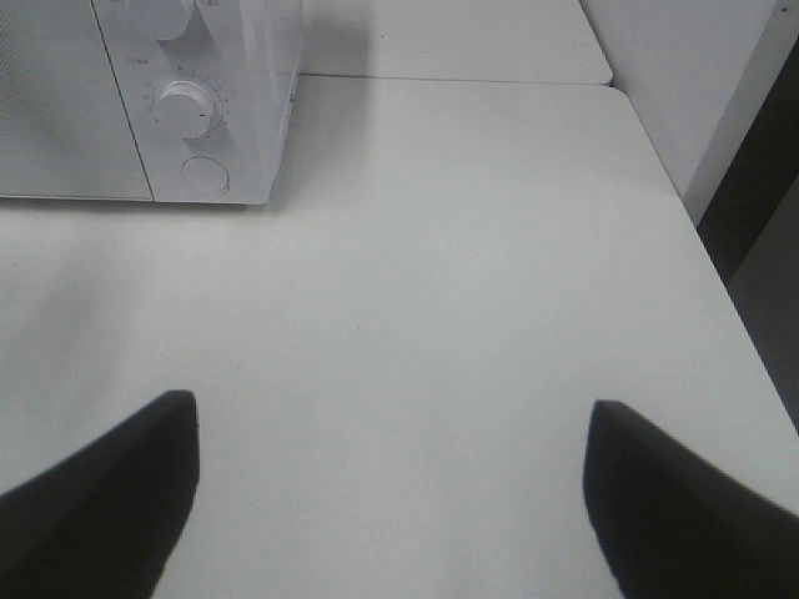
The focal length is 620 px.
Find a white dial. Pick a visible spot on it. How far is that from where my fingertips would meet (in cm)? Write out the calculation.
Where the fingertips would meet: at (401, 438), depth: about 12.0 cm
White dial: at (162, 19), depth: about 39.0 cm
Ahead = object depth - fingertip depth = 39.0 - 12.0 = 27.0 cm
Right of the fingertips: about -14.7 cm
Down from the fingertips: about -19.0 cm
Straight-line distance = sqrt(ahead^2 + right^2 + down^2) = sqrt(27.0^2 + (-14.7)^2 + (-19.0)^2) = 36.1 cm
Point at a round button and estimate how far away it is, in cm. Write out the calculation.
Pixel: (204, 174)
Edges: (182, 175), (227, 175)
Span in the image = 227 - 182 = 45 px
Actual span: about 3.5 cm
Distance from the camera = focal length * actual span / span in the image = 620 * 3.5 / 45 = 48.2 cm
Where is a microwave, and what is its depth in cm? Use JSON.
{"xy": [137, 100], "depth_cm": 44.7}
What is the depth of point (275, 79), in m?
0.521
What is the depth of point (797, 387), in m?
1.123
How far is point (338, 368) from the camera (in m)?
0.422
